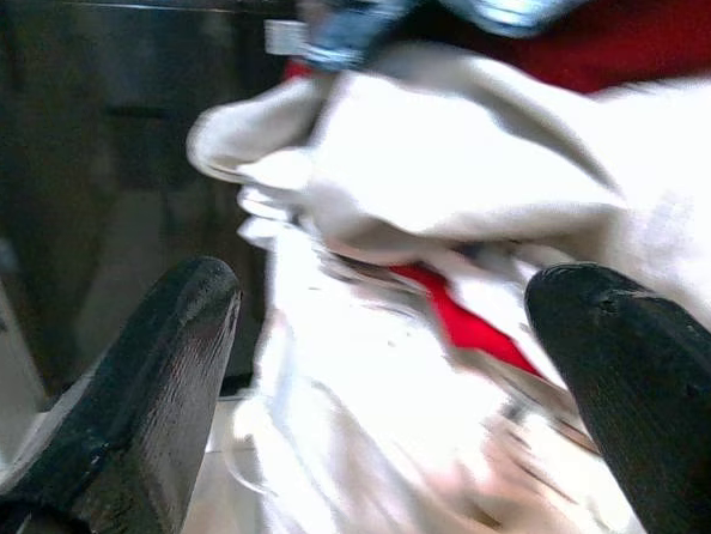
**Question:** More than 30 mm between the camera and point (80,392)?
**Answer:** Yes.

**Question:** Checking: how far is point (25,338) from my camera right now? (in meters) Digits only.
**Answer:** 0.874

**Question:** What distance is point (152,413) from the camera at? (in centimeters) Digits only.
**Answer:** 6.2

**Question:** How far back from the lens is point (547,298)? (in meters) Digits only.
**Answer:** 0.096

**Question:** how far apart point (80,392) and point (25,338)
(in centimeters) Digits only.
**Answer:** 99.8

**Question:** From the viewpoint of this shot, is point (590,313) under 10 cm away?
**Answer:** Yes.

